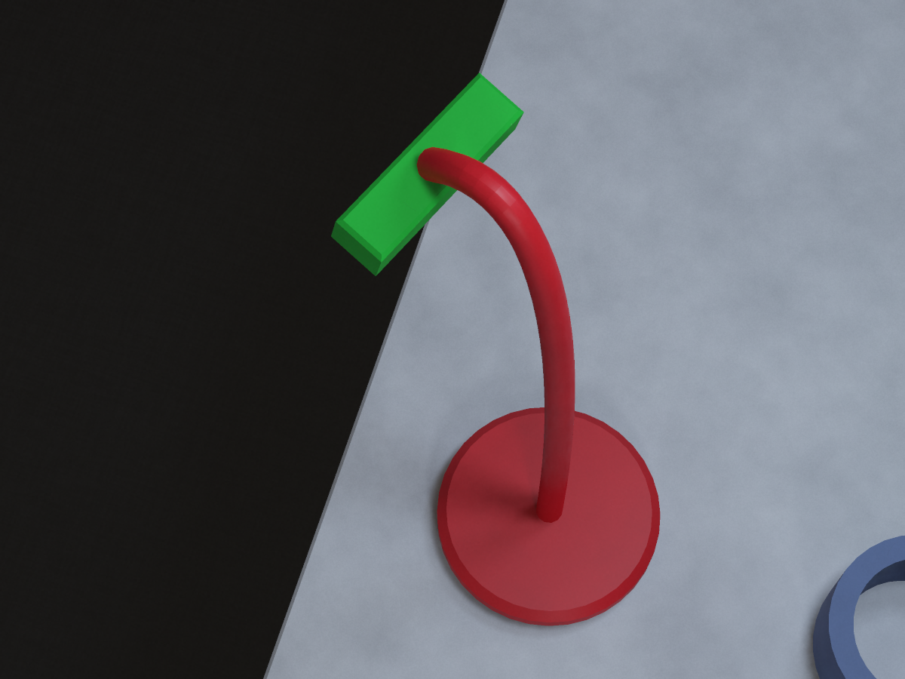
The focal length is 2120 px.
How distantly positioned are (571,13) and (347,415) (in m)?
0.881

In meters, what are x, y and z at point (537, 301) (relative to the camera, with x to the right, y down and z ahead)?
(0.035, -0.016, 0.884)

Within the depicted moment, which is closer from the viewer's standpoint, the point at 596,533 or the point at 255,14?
the point at 596,533

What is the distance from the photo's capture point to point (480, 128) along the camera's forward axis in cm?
87.6

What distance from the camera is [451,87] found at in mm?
2223

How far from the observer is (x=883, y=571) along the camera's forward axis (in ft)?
3.657

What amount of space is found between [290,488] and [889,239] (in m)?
0.959

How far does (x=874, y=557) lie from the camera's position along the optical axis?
3.630 feet

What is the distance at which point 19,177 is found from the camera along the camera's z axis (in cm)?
218.1

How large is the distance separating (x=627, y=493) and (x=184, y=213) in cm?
110.5

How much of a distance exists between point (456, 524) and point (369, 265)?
11.86 inches

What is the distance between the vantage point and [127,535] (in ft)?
6.716

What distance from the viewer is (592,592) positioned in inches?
44.44

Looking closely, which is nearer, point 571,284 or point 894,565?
point 894,565

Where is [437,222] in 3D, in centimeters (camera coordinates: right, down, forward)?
(-0.9, -6.8, 122.4)

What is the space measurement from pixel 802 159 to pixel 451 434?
0.267 meters

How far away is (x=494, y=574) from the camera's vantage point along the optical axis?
1132 millimetres

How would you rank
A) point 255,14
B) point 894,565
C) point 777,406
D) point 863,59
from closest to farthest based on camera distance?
point 894,565 → point 777,406 → point 863,59 → point 255,14

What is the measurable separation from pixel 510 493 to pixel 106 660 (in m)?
0.954

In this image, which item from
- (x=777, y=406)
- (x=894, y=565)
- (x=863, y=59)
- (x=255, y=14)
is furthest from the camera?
(x=255, y=14)

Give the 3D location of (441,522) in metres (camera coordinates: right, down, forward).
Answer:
(-0.006, 0.099, 1.145)

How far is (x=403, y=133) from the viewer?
2.204 metres

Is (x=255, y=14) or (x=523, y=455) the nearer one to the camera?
(x=523, y=455)
